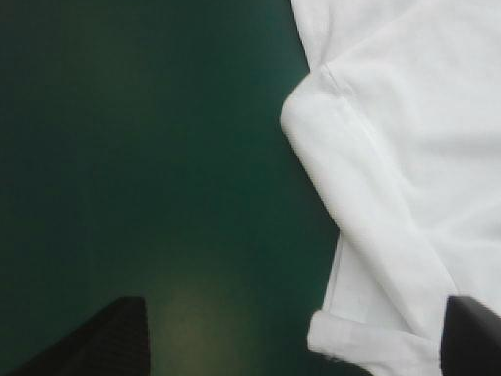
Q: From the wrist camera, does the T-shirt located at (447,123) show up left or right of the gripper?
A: Right
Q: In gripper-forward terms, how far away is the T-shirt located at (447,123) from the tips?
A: Roughly 20.1 cm
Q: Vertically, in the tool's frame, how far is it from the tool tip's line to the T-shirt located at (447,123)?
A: 1.0 cm up
